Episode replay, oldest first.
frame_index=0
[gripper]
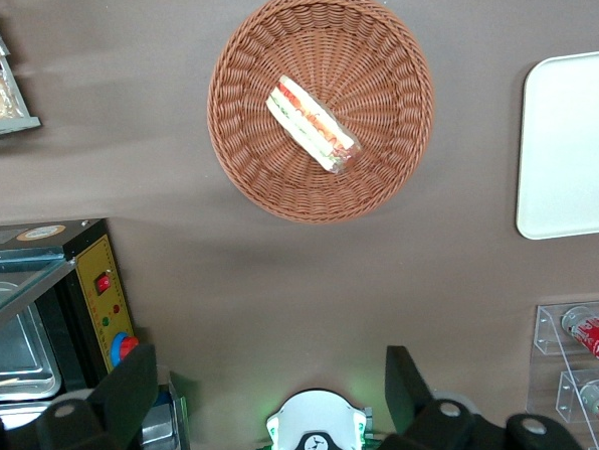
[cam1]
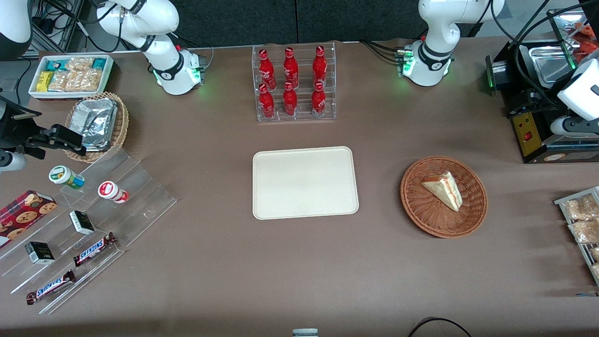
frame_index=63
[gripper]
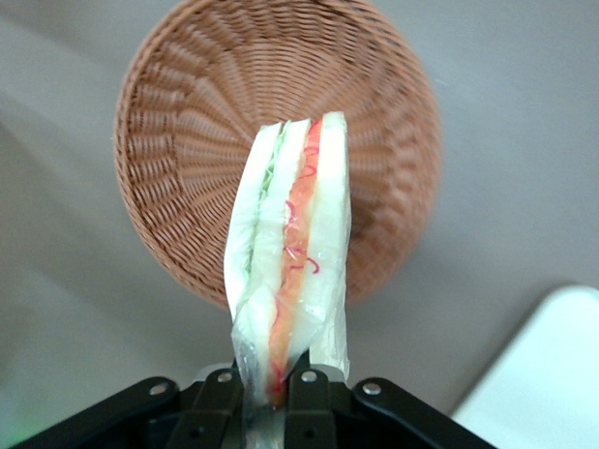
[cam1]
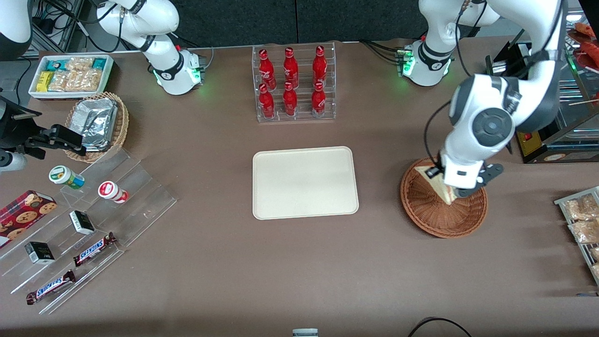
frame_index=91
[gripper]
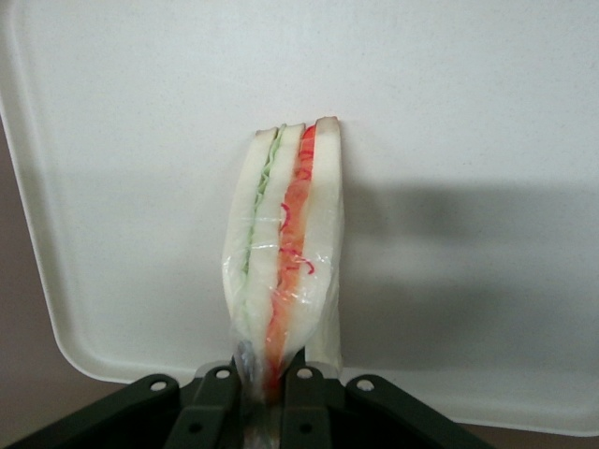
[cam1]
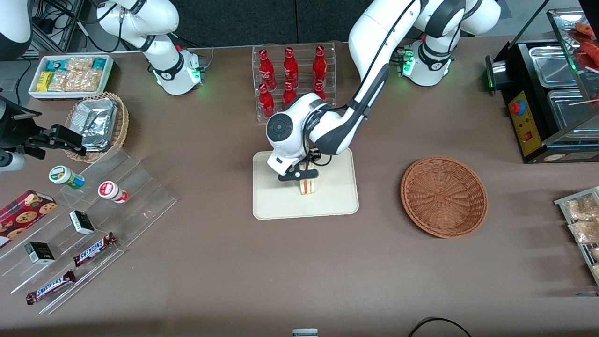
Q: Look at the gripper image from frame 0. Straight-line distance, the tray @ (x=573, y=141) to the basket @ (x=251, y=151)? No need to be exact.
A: 47 centimetres
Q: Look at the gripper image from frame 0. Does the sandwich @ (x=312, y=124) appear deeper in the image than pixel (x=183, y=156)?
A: no
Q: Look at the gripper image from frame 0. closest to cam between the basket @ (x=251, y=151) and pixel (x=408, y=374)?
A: pixel (x=408, y=374)
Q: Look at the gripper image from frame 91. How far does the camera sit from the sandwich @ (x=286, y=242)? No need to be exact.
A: 15 centimetres
